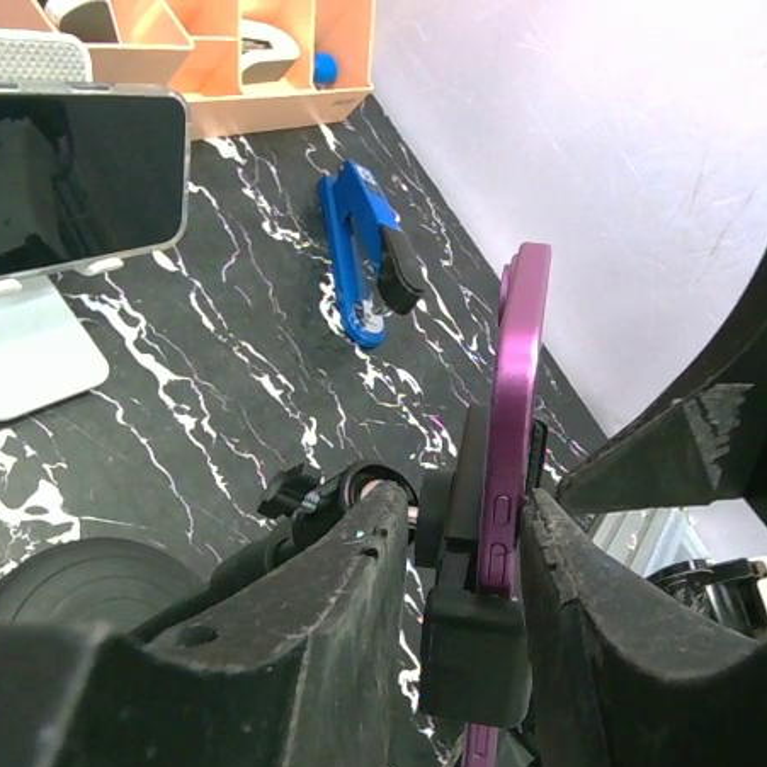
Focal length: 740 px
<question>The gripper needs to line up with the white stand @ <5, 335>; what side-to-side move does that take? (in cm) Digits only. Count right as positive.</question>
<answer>-21.5</answer>
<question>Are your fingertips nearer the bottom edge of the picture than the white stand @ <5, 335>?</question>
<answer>yes</answer>
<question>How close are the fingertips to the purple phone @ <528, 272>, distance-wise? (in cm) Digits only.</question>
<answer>4.8</answer>
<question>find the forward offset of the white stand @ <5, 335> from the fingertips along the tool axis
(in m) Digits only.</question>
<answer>0.164</answer>
